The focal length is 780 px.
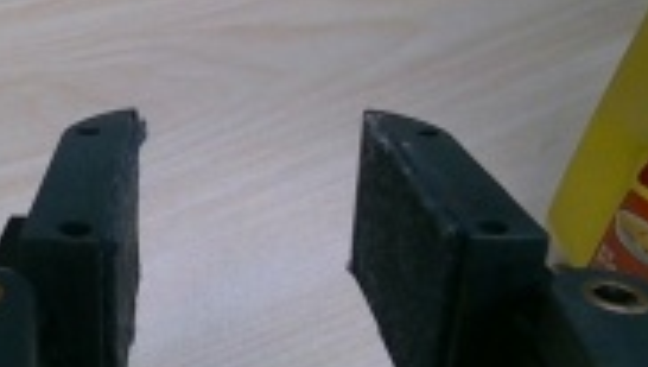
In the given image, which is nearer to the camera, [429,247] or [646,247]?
[429,247]

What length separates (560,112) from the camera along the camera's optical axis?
255 mm

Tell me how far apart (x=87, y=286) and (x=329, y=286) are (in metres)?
0.132

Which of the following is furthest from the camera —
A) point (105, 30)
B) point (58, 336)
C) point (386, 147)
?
point (105, 30)

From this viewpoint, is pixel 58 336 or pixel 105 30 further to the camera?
pixel 105 30

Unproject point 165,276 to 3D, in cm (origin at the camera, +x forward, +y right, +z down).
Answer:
(18.8, -4.0, 2.3)

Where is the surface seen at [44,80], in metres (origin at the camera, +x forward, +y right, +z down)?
(0.218, -0.082, -0.030)

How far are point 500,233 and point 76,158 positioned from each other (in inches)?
1.74

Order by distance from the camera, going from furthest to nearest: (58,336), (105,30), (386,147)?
(105,30), (386,147), (58,336)

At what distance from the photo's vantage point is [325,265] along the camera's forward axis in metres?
0.201

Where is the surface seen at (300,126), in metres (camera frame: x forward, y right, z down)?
(0.228, -0.008, -0.017)

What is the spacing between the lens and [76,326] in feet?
0.226

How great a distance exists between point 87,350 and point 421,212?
3.7 cm

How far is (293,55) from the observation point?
24.6cm

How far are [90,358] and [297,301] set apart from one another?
12.5cm

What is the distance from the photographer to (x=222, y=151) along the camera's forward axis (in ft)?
0.710

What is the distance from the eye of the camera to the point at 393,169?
0.090 meters

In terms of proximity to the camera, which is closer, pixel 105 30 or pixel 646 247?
pixel 646 247

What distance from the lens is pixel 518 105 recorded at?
0.254 metres

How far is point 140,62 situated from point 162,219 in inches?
2.29

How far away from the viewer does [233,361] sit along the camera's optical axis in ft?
0.585

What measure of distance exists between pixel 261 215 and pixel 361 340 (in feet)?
0.137

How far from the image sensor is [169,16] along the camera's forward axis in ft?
0.808
